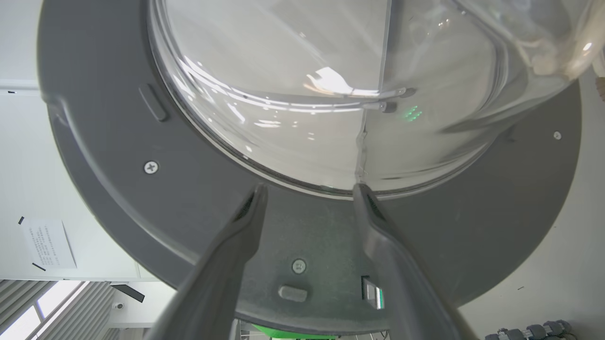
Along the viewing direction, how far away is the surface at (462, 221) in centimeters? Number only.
13.2
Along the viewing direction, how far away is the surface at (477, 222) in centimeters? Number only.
13.4
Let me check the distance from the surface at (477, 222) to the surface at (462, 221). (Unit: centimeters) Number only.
1.0
